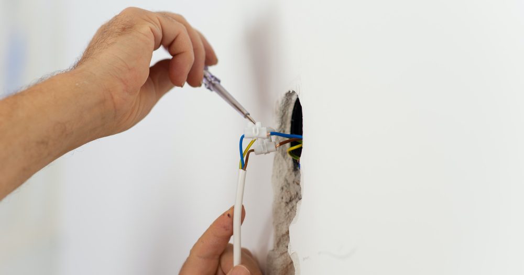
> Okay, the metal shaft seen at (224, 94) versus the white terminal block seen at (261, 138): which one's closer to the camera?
white terminal block
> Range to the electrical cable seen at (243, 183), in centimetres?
48.0
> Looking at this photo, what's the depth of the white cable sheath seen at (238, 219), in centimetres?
48.3
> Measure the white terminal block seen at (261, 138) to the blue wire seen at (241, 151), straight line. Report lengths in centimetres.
2.1
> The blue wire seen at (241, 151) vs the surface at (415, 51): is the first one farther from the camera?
yes
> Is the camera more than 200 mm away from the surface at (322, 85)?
yes
